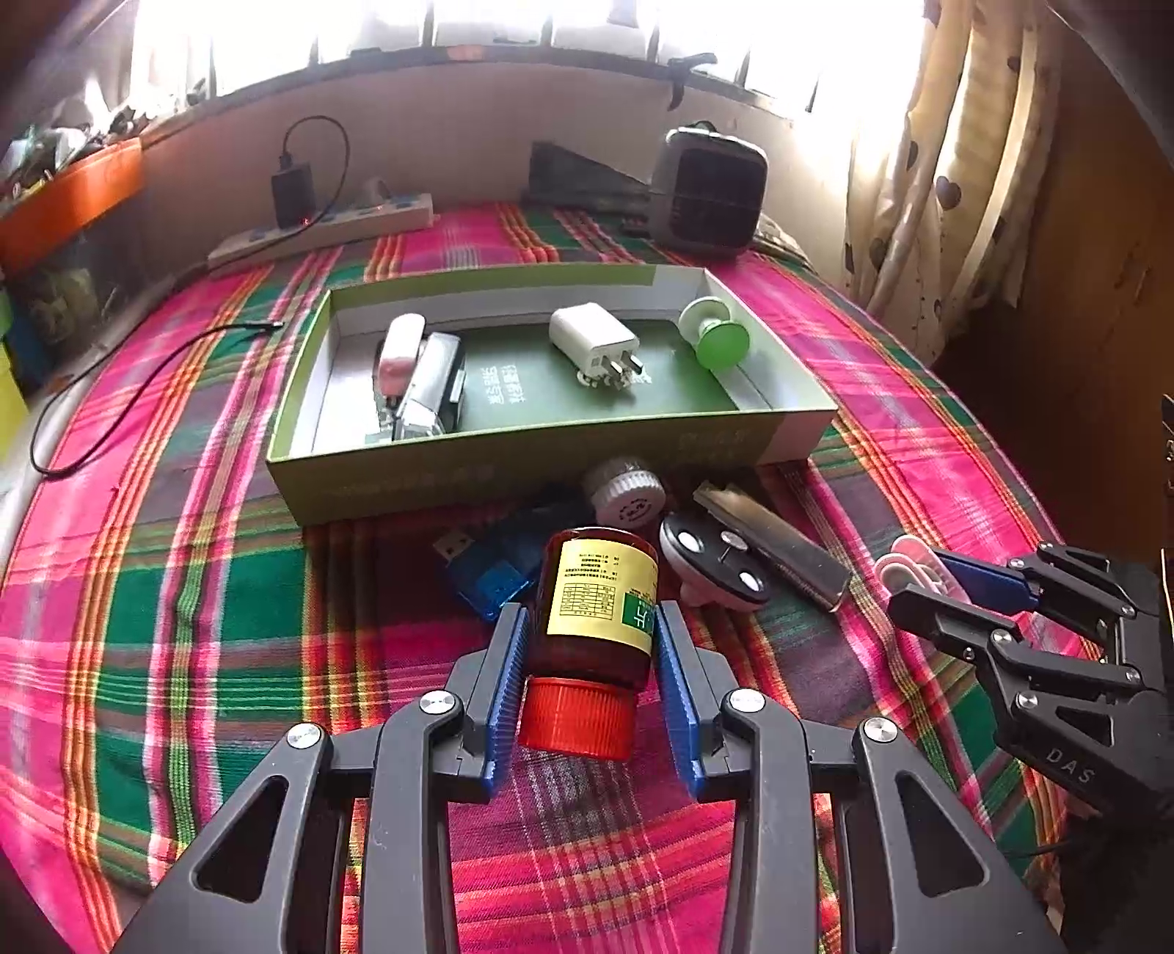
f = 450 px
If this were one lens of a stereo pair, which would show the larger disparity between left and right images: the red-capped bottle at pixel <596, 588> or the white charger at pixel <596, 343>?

The red-capped bottle.

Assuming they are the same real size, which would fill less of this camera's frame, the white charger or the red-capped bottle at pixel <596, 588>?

The white charger.

